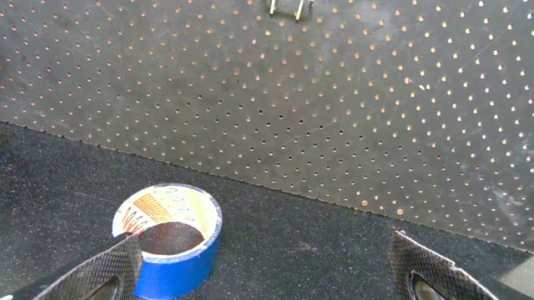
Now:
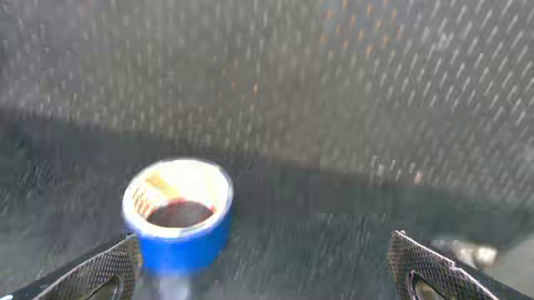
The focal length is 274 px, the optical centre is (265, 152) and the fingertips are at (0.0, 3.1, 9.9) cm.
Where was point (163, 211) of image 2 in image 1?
[152, 236]
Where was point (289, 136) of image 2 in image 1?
[278, 165]
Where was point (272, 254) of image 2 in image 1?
[257, 284]
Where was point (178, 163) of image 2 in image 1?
[168, 186]
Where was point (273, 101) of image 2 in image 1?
[264, 131]
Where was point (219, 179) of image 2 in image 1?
[209, 204]
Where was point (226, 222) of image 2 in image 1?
[214, 246]
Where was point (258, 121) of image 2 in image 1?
[248, 149]
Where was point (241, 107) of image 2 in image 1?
[233, 135]
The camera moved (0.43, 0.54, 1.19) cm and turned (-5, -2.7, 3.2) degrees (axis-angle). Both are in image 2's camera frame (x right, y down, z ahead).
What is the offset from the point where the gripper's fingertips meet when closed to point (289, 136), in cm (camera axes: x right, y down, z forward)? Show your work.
Match in image 1: (278, 165)
Lens distortion: small
Corrected for the turn = (278, 165) rotated by (5, 2.7, -3.2) degrees = (291, 140)
Disparity in y = 140 - 136 = 4 px, too small to triangulate
Depth ≈ 35.5 cm
Right of the camera = (x - centre x) · depth / focal length = (289 - 265) · 35.5 / 274 = 3.1 cm
Down from the camera = (y - centre y) · depth / focal length = (136 - 152) · 35.5 / 274 = -2.1 cm
From the fingertips = (right, down, depth) - fingertips = (3.1, -2.1, 35.5) - (0.0, 3.1, 9.9) = (3.1, -5.2, 25.6) cm
If I closed now, would that point be between the fingertips? no
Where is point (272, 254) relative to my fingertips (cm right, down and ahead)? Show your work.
Match in image 1: (257, 284)
Lens distortion: small
Corrected for the turn = (257, 284) rotated by (5, 2.7, -3.2) degrees = (276, 256)
Disparity in x = 276 - 272 = 4 px, too small to triangulate
Depth ≈ 25.1 cm
Right of the camera = (x - centre x) · depth / focal length = (272 - 265) · 25.1 / 274 = 0.6 cm
Down from the camera = (y - centre y) · depth / focal length = (254 - 152) · 25.1 / 274 = 9.3 cm
From the fingertips = (right, down, depth) - fingertips = (0.6, 9.3, 25.1) - (0.0, 3.1, 9.9) = (0.6, 6.2, 15.2) cm
If I closed now, would that point be between the fingertips? no
